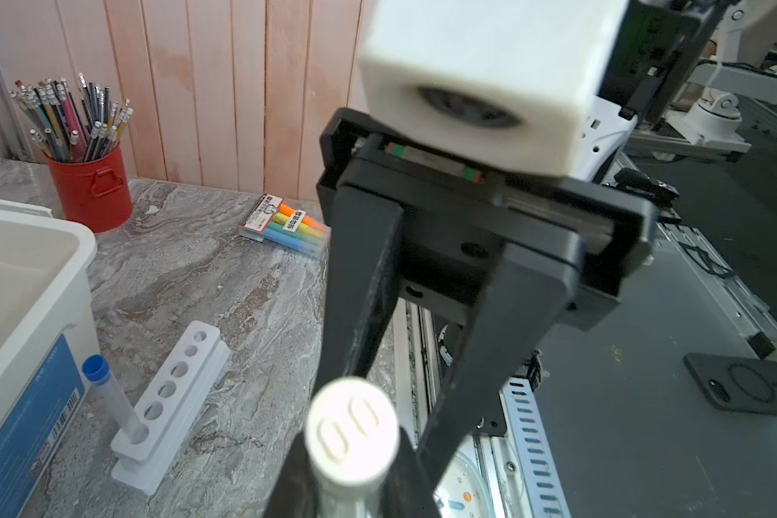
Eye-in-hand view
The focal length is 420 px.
Tell me the width of the white cap at (350, 431) in the real world.
=> ~0.015 m.
Along the viewing direction, how far away is the white cap at (350, 431)?
=> ~0.068 m.
